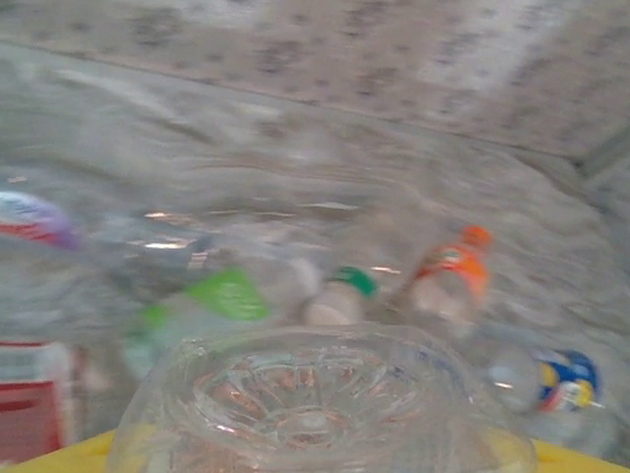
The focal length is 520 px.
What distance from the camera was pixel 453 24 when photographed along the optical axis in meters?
0.513

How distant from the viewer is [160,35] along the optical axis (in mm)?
454

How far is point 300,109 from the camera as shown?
0.534 meters

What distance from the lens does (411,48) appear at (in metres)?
0.530

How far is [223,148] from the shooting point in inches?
18.18

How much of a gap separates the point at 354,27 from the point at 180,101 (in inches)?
6.89

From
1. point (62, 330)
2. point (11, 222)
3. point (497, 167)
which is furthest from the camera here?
point (497, 167)

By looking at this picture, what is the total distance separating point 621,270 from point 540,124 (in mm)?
222

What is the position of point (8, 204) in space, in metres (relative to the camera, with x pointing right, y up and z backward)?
(-0.176, 0.018, -0.295)

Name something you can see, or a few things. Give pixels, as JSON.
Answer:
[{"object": "clear bottle", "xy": [320, 437]}]

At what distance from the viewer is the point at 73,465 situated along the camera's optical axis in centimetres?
7.4

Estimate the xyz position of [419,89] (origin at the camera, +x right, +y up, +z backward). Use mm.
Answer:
(117, 164, -589)

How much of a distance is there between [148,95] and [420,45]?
0.270 metres

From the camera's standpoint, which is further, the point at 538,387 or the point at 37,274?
the point at 538,387

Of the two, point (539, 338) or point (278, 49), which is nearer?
point (278, 49)

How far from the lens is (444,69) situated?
569 millimetres

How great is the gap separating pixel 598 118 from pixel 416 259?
450mm

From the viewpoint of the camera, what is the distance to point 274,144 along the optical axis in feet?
1.616
